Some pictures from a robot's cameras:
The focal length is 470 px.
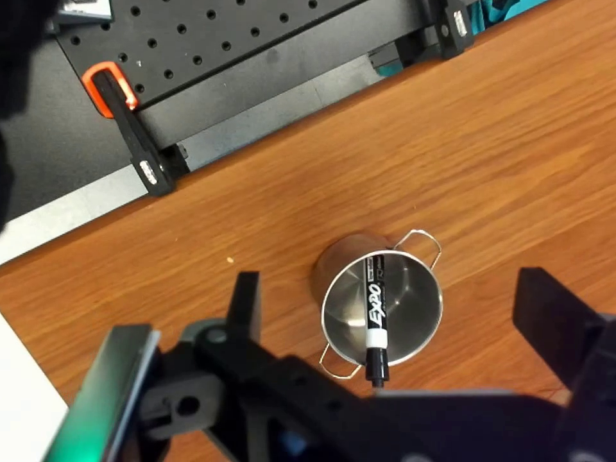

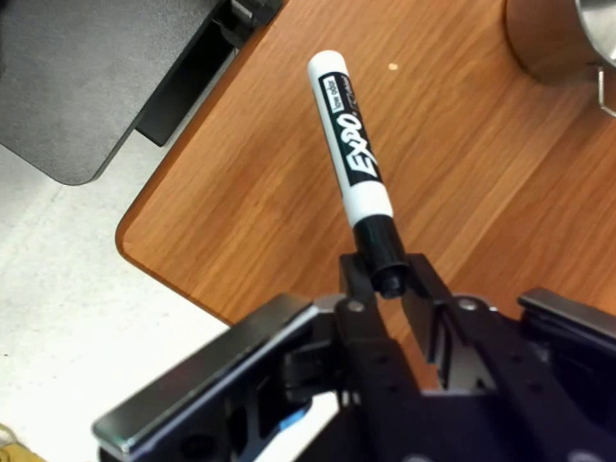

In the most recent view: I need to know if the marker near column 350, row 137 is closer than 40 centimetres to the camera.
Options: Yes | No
Yes

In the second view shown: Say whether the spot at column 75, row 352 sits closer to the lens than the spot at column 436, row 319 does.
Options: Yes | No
No

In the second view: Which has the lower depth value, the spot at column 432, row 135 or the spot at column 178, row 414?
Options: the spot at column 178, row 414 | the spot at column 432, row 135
the spot at column 178, row 414

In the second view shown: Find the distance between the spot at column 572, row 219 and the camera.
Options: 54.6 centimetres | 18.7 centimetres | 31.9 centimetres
31.9 centimetres

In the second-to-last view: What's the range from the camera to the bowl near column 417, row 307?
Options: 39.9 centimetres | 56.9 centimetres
39.9 centimetres

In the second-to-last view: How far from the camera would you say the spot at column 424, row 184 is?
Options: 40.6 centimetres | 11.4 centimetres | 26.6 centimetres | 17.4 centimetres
40.6 centimetres

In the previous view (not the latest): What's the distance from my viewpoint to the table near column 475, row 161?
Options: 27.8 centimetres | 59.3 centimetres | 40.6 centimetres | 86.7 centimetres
40.6 centimetres

